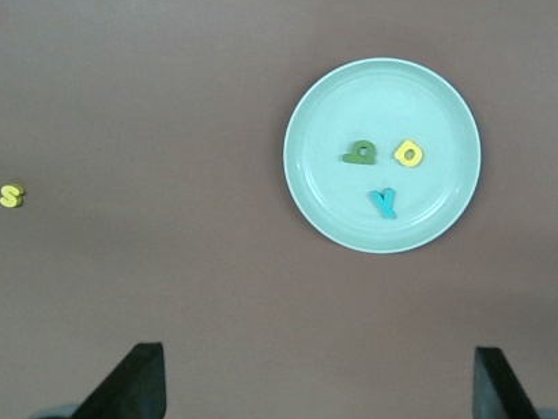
Q: teleop check: sideways distance from claw to the blue plate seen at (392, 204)?
A: From here, 5.0 centimeters to the right.
Q: How far ahead of your fingertips is the blue plate, counting only the way the gripper faces?
A: 39.2 centimeters more.
